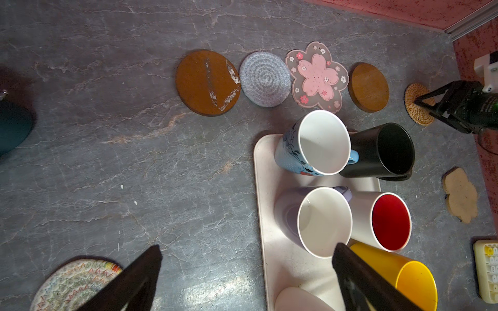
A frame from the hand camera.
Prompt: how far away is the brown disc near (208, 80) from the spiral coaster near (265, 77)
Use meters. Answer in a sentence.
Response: The actual distance between the spiral coaster near (265, 77) and the brown disc near (208, 80) is close to 0.110 m.

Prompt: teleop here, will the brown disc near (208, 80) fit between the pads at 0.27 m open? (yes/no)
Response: Yes.

